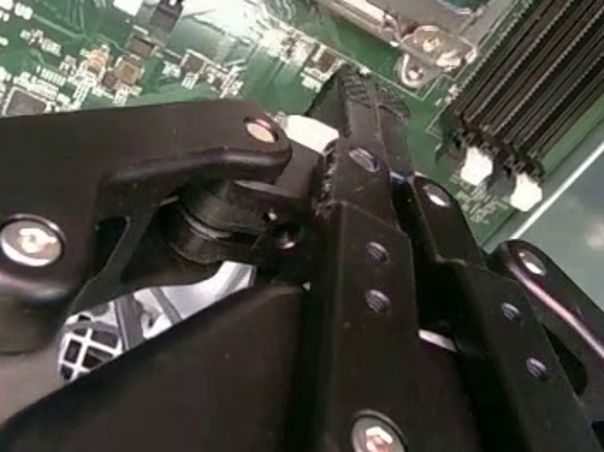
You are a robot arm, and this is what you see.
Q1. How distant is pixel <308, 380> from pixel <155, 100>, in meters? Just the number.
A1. 0.160

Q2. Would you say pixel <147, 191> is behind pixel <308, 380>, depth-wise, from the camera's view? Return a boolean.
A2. true

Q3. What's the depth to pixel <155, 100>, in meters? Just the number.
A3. 0.214

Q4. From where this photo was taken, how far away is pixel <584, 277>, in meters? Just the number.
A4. 0.206

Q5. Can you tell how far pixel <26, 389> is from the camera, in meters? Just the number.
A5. 0.068

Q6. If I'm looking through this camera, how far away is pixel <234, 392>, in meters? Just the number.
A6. 0.070

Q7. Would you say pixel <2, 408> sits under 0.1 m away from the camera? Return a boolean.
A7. true

